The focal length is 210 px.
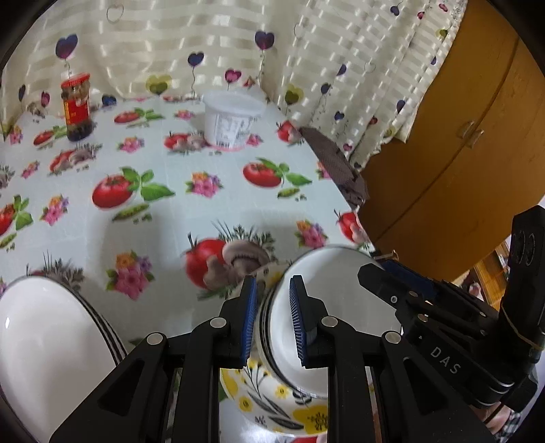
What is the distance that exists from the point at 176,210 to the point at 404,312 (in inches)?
10.43

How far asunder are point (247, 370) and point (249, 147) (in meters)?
0.38

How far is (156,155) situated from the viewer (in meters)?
0.30

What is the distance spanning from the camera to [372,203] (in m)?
0.97

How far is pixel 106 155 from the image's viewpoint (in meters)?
0.26

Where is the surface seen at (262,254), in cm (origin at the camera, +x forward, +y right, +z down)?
(25.9, -1.1, 3.2)

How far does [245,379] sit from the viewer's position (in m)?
0.15

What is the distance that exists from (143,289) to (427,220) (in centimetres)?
100.1

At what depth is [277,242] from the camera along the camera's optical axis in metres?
0.28

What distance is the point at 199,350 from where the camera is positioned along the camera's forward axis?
0.198ft

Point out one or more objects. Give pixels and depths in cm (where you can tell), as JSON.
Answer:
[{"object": "flowered plate", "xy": [290, 409]}, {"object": "red-labelled jar", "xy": [77, 107]}, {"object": "white bowl", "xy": [341, 314]}, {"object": "brown wooden cabinet", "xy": [453, 164]}, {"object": "table", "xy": [191, 218], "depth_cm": 25.4}, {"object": "white plastic tub", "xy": [232, 121], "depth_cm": 31.3}]

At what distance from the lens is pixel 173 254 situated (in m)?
0.22

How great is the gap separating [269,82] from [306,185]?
367 mm

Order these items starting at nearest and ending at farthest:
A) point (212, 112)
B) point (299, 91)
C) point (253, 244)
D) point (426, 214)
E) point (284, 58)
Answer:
1. point (253, 244)
2. point (212, 112)
3. point (284, 58)
4. point (299, 91)
5. point (426, 214)

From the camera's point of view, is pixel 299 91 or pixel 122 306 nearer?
pixel 122 306

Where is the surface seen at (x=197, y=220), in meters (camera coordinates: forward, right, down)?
(0.256, -0.094, -0.011)

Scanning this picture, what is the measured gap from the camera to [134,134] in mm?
316

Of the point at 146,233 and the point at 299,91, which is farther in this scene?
the point at 299,91
